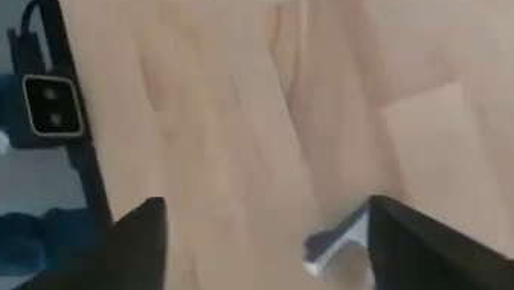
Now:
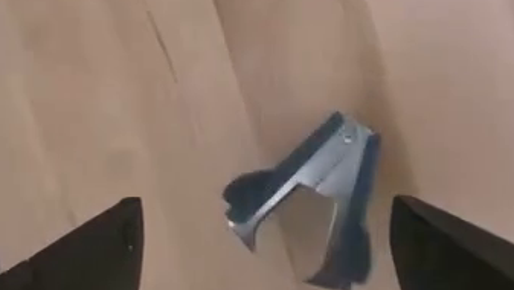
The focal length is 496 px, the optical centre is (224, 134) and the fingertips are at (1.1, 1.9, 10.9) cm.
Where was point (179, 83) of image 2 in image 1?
[268, 175]
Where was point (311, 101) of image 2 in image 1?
[355, 187]
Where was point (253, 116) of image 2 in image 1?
[317, 196]
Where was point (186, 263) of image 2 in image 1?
out of view
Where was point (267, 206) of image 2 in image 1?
[331, 254]
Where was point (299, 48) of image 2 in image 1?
[347, 154]
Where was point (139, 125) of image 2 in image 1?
[240, 201]
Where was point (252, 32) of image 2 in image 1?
[317, 144]
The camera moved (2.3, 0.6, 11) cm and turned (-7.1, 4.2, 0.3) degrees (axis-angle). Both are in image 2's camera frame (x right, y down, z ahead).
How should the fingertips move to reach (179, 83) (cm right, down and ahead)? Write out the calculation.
In image 1: (268, 175)
Lens distortion: small
With the camera's turn undone = (268, 175) rotated by (7.1, -4.2, -0.3) degrees = (231, 113)
Disparity in x = 231 − 179 = 52 px
Pixels from centre = 231 − 224 = 7 px
Depth = (focal length × move right − pixels from centre × move ahead) ÷ disparity = (496 × 2.3 − 7 × 11) ÷ 52 = (1140.8 − 77) ÷ 52 = 1063.8 ÷ 52 = 20.5 cm
Right of the camera = (x − centre x) × depth ÷ focal length = (179 − 224) × 20.5 ÷ 496 = -1.9 cm
Down from the camera = (y − centre y) × depth ÷ focal length = (83 − 134) × 20.5 ÷ 496 = -2.1 cm
Offset = (right, down, depth) − fingertips = (-1.9, -2.1, 20.5) − (1.1, 1.9, 10.9) = (-3.0, -4.0, 9.6) cm
Between the fingers? no
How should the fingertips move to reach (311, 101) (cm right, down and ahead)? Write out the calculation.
In image 1: (355, 187)
Lens distortion: small
With the camera's turn undone = (355, 187) rotated by (7.1, -4.2, -0.3) degrees = (316, 124)
Disparity in y = 124 − 101 = 23 px
Pixels from centre = 124 − 134 = -10 px
Depth = (focal length × move down − pixels from centre × move ahead) ÷ disparity = (496 × 0.6 − (-10) × 11) ÷ 23 = (297.6 − (-110)) ÷ 23 = 407.6 ÷ 23 = 17.7 cm
Right of the camera = (x − centre x) × depth ÷ focal length = (311 − 224) × 17.7 ÷ 496 = 3.1 cm
Down from the camera = (y − centre y) × depth ÷ focal length = (101 − 134) × 17.7 ÷ 496 = -1.2 cm
Offset = (right, down, depth) − fingertips = (3.1, -1.2, 17.7) − (1.1, 1.9, 10.9) = (2.0, -3.1, 6.8) cm
Between the fingers? no
